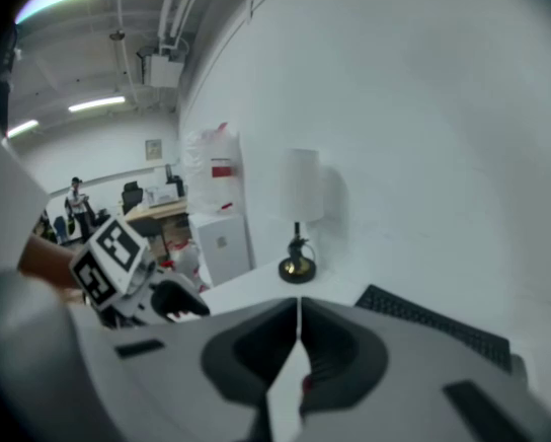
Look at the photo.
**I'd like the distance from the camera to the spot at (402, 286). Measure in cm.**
30.1

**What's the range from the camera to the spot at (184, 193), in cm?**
330.4

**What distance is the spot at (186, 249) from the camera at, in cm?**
137.8

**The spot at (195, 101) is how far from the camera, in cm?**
166.8

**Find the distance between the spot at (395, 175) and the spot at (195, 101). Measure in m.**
2.448

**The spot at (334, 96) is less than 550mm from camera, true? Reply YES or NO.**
YES.

